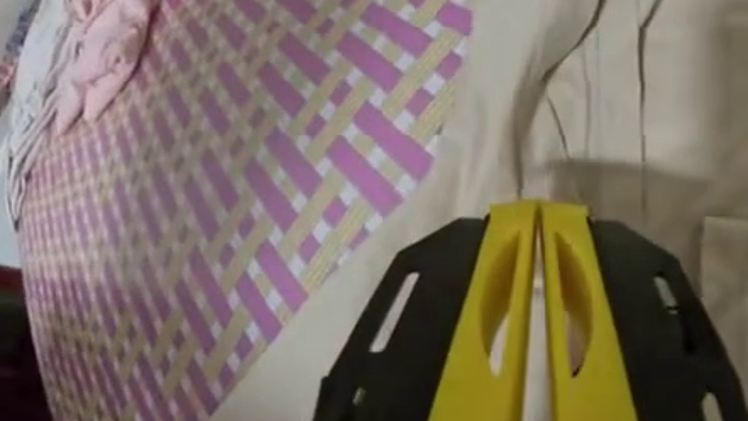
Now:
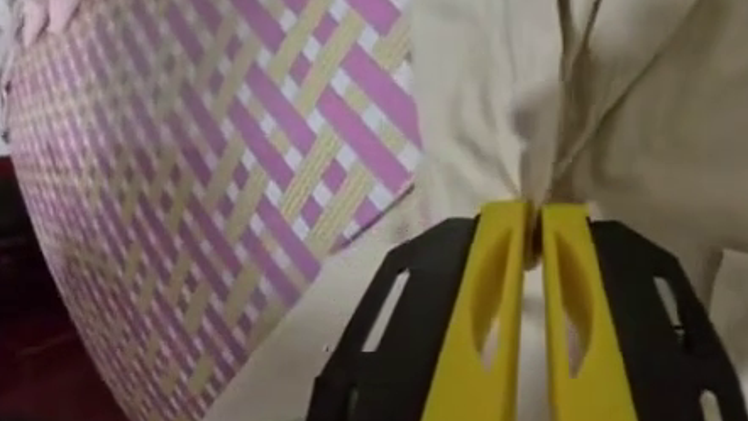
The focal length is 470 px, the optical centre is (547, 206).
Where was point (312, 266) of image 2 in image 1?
[300, 300]
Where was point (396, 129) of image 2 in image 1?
[395, 164]
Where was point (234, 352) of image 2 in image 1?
[208, 407]
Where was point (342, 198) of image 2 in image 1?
[340, 231]
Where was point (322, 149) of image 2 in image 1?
[326, 190]
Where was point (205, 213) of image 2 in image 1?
[205, 267]
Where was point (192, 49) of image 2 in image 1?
[218, 123]
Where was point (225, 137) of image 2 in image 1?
[238, 193]
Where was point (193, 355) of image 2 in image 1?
out of view
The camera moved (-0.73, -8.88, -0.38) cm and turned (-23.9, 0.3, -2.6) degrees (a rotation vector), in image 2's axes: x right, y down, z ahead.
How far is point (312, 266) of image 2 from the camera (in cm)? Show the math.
In image 1: (300, 300)
Lens distortion: too large to triangulate
Estimated depth ≈ 24.8 cm
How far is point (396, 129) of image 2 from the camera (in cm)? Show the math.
In image 1: (395, 164)
Lens distortion: small
With the camera's turn undone = (395, 164) rotated by (23.9, -0.3, 2.6) degrees = (378, -63)
Shift in y = -63 - 129 = -192 px
Pixels from centre = -63 - 206 = -269 px
Depth = (focal length * move down - pixels from centre * move ahead) / shift = (470 * (-8.88) - (-269) * (-0.38)) / (-192) = (-4173.6 - 102.22) / (-192) = -4275.82 / (-192) = 22.3 cm
